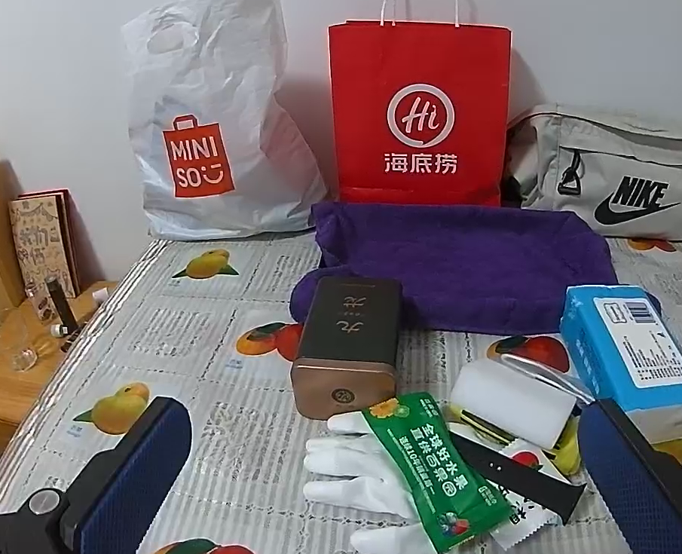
- depth order the spot at pixel x=496, y=441 vs the spot at pixel x=209, y=62 - farther: The spot at pixel x=209, y=62.
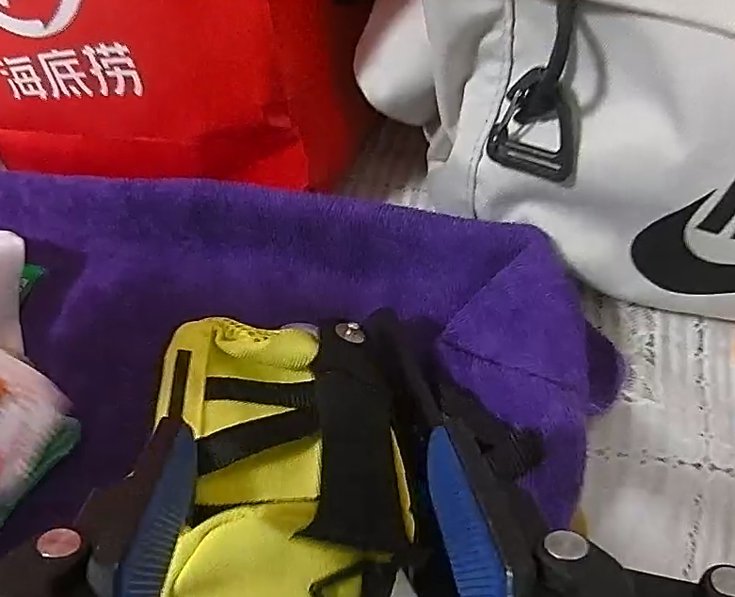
- depth order the spot at pixel x=413, y=391 vs the spot at pixel x=418, y=536 - farther: The spot at pixel x=413, y=391.
